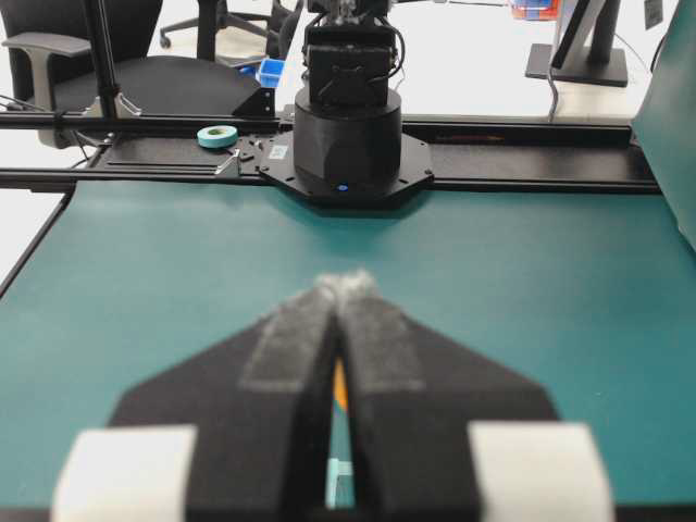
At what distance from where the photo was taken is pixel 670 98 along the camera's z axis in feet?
2.49

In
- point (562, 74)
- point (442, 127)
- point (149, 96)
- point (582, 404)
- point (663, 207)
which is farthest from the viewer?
point (149, 96)

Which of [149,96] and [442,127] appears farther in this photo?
[149,96]

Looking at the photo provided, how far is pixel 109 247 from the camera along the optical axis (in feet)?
2.35

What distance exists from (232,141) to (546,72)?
21.70 inches

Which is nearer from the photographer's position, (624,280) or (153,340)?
(153,340)

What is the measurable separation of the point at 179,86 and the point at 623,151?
1.01m

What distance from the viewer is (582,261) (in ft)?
2.37

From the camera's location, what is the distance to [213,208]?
79.0 cm

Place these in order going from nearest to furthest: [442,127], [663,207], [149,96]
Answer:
[663,207] < [442,127] < [149,96]

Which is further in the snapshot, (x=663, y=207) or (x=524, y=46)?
(x=524, y=46)

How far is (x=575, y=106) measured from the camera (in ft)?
3.41

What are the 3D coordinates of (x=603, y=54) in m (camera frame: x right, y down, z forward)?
(0.430, -0.359, 1.172)

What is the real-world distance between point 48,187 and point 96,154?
8.2 centimetres

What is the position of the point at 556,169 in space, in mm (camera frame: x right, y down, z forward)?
(269, -129, 895)

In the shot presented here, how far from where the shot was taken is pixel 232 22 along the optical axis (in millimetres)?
3062

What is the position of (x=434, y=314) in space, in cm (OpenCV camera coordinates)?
(8.1, 3.9, 63.4)

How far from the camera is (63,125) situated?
940mm

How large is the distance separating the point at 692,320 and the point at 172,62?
4.652ft

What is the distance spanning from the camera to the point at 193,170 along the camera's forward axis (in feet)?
2.83

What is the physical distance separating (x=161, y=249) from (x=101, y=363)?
17.9 centimetres

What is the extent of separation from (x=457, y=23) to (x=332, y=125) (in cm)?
80.9

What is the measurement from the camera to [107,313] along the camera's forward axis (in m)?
0.62
